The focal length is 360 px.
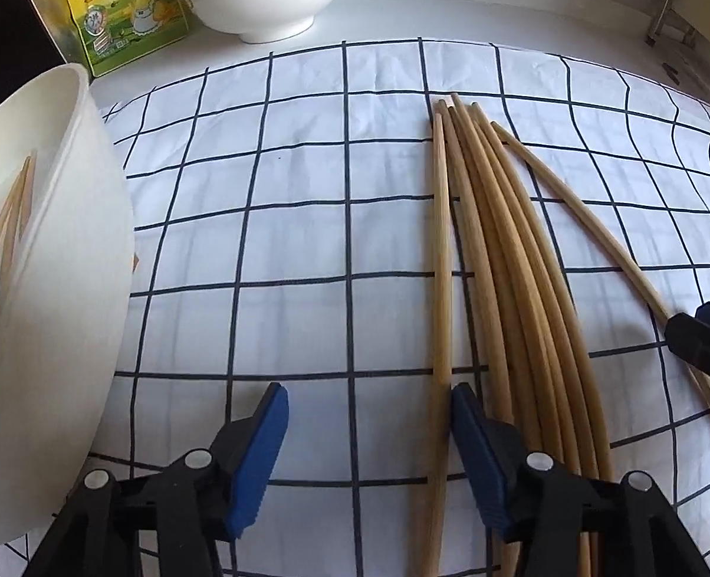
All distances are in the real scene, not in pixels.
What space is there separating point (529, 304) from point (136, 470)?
0.17 meters

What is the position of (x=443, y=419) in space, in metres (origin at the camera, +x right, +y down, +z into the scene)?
(0.030, 0.044, 0.115)

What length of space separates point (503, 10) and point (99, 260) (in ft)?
1.28

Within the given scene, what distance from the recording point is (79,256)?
3.76 inches

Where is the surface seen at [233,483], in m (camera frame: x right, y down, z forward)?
(-0.027, 0.042, 0.067)

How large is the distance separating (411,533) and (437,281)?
0.09 metres

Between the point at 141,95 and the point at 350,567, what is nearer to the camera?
the point at 350,567

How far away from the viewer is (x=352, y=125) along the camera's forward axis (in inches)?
7.04

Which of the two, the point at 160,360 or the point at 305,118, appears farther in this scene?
the point at 305,118

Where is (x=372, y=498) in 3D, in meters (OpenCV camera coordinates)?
(0.005, 0.071, 0.108)

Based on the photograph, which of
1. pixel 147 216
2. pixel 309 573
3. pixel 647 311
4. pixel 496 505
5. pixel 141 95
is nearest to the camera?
pixel 496 505

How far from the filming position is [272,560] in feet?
0.33

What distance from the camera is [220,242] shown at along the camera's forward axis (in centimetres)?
15.5

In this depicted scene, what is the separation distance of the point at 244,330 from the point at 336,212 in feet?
0.21

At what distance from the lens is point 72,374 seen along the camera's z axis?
0.09m

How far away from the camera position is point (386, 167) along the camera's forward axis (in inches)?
6.53

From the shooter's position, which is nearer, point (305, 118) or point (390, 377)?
point (390, 377)

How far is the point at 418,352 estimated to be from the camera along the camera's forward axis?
0.421ft

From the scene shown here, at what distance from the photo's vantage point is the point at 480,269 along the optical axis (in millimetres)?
135

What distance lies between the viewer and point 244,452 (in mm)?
77

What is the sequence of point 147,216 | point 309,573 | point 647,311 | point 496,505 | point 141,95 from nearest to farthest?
1. point 496,505
2. point 309,573
3. point 647,311
4. point 147,216
5. point 141,95

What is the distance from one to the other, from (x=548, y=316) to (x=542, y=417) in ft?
0.13

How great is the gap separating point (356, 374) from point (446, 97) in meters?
0.16
